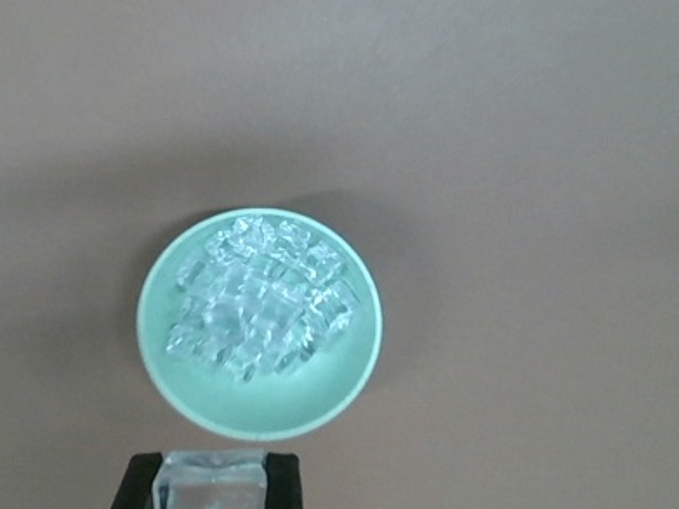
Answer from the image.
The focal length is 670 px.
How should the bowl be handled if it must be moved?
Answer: It should be kept level and lifted gently so that its contents do not spill.
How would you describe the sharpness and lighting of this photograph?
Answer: The image is somewhat soft, with dim, diffuse lighting and gentle shadows.
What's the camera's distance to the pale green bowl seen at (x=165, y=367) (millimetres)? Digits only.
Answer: 377
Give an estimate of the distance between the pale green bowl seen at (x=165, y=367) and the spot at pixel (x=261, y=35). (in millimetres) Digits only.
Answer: 198
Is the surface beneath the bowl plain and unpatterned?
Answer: Yes, it is plain.
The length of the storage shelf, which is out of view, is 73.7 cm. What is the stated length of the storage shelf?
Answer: 73.7 cm
